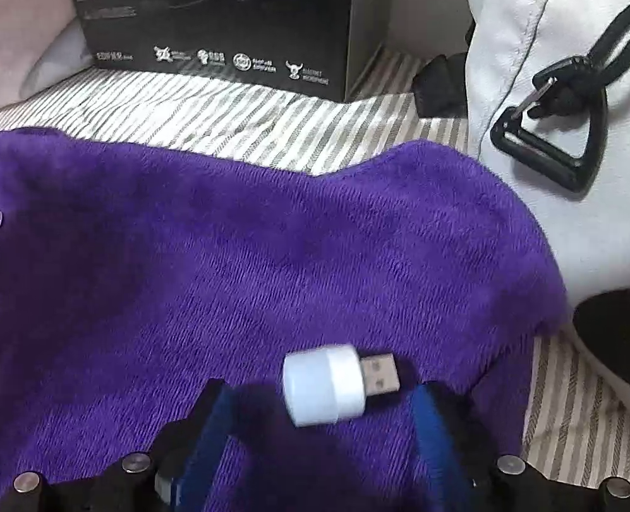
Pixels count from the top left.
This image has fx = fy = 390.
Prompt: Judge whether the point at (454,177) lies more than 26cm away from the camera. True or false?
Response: False

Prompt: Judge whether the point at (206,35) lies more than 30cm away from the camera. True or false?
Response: False

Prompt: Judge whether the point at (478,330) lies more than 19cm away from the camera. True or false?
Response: False

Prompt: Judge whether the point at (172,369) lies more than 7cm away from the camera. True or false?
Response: True

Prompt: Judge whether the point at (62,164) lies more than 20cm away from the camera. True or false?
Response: False

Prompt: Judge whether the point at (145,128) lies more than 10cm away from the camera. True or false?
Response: True

